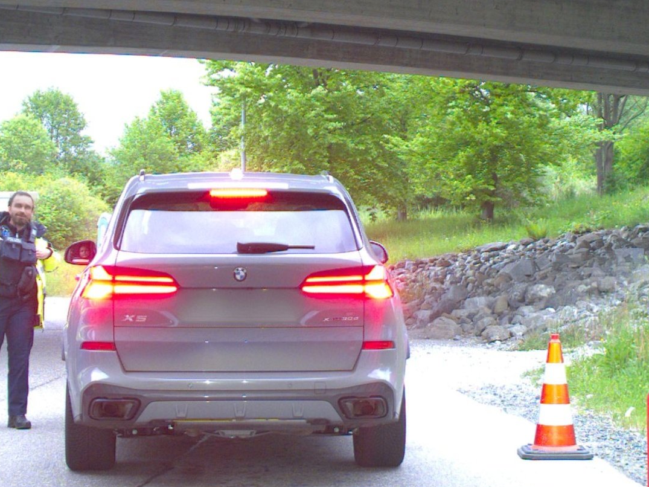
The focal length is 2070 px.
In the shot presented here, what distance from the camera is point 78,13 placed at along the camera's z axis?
33.4 metres

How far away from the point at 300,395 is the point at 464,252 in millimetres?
31363

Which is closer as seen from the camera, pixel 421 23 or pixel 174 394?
pixel 174 394

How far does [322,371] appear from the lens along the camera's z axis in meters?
11.3

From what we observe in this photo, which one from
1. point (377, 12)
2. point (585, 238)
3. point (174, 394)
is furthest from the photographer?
point (585, 238)

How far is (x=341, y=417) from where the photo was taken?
11.2 metres

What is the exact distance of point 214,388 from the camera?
11.1 meters

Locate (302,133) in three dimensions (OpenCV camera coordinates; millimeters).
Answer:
(-548, -2694, 51141)

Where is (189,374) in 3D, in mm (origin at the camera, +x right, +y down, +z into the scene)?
(-733, 707, 11282)

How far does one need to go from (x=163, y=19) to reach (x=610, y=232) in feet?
39.8

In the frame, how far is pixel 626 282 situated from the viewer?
28641 mm

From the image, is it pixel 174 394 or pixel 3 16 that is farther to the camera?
pixel 3 16

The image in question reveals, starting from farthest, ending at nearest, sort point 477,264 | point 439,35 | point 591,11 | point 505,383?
point 477,264, point 439,35, point 591,11, point 505,383

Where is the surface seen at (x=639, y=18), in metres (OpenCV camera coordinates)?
(5.10, -3.62, 33.42)

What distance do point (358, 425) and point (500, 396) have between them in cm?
698

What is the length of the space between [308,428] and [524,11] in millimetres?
21632

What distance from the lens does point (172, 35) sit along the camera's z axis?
114 feet

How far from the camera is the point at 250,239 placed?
11.6 metres

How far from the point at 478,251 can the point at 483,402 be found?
84.7 feet

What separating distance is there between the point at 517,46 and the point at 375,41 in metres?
3.02

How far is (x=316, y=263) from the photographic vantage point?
11.3 metres

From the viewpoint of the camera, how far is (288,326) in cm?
1128

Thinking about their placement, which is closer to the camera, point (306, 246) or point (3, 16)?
point (306, 246)
